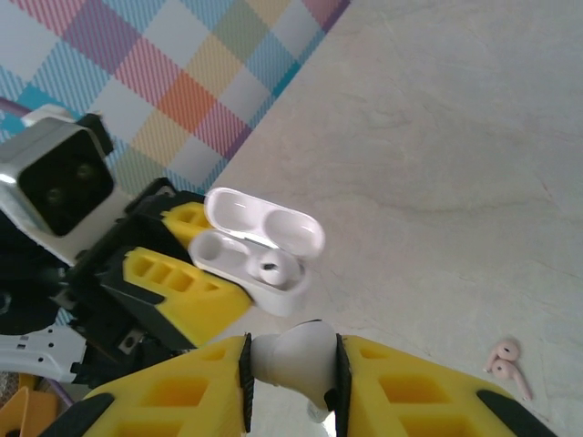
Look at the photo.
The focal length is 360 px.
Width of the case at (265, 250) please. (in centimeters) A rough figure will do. roughly 4 centimeters
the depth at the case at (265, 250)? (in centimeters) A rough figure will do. It's 16 centimeters away.
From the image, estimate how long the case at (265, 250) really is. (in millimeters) It's 55 millimeters long.
